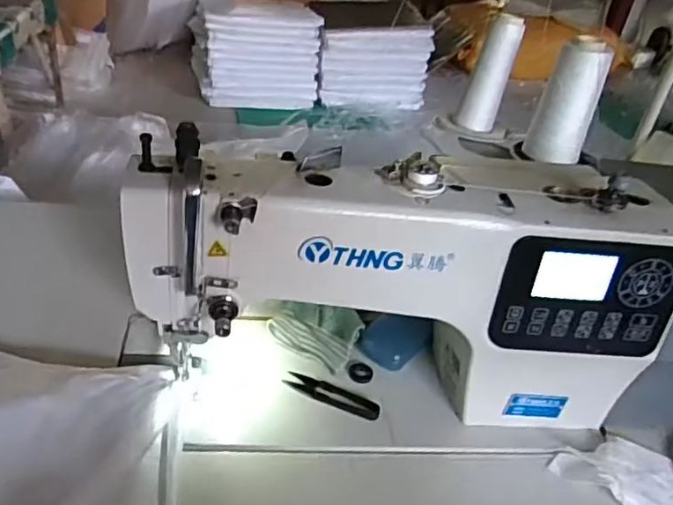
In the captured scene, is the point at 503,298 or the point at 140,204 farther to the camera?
the point at 503,298

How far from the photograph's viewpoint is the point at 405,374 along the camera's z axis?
647mm

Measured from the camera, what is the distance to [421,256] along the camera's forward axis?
49.4 centimetres

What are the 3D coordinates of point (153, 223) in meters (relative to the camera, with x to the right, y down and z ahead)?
(-0.140, -0.022, 0.457)

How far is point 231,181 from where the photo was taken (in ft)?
1.537

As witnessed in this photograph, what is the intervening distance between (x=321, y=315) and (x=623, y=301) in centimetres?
30.5

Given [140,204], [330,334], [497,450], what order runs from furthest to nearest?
[330,334] > [497,450] > [140,204]

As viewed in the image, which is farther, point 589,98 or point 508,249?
point 589,98

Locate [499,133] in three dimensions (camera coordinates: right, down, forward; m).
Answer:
(0.249, -0.184, 0.986)

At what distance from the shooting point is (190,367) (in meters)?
0.604

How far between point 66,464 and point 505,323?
38.4 centimetres

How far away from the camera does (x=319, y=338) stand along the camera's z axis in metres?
0.664

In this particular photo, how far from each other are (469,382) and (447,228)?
0.557ft

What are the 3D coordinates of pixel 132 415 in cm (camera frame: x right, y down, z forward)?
(-18.5, 14.7, 53.5)

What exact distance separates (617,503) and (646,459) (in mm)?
63

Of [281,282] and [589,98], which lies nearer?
[281,282]

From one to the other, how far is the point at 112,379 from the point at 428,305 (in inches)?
11.85

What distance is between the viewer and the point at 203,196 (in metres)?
0.452

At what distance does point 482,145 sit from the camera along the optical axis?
98.1 centimetres

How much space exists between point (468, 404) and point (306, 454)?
16.2 cm

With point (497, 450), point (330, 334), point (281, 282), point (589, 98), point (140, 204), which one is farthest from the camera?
point (589, 98)

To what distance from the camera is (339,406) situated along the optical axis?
1.977 feet

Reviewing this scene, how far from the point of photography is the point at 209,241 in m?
0.467
